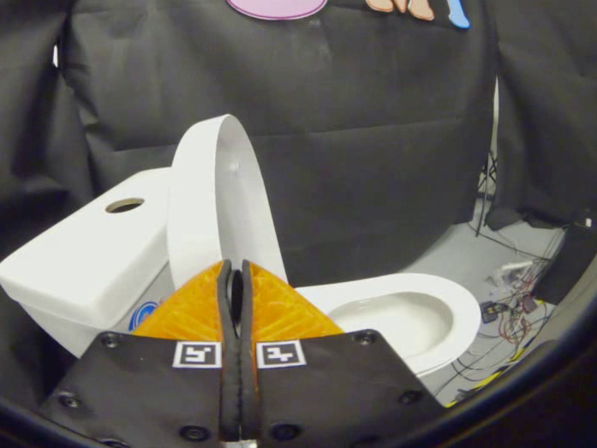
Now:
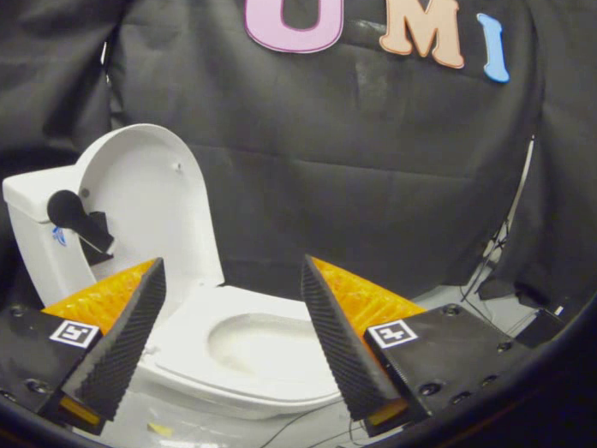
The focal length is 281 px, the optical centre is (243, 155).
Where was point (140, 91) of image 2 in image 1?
[112, 91]
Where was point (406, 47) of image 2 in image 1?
[388, 4]
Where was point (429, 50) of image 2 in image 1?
[406, 6]
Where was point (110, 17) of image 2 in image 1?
[60, 7]
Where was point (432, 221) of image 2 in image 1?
[439, 166]
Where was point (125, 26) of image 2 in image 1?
[77, 17]
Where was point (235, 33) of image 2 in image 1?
[214, 6]
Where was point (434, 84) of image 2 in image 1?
[414, 37]
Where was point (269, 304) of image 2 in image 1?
[356, 288]
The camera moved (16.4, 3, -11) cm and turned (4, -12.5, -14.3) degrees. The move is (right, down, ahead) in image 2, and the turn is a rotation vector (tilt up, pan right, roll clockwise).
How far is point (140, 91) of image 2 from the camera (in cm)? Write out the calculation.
Same point in image 1: (112, 91)
Lens distortion: too large to triangulate
Depth by eye ≈ 70.2 cm
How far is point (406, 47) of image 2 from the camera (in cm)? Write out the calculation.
Same point in image 1: (388, 4)
Lens distortion: too large to triangulate
Depth by eye ≈ 61.0 cm
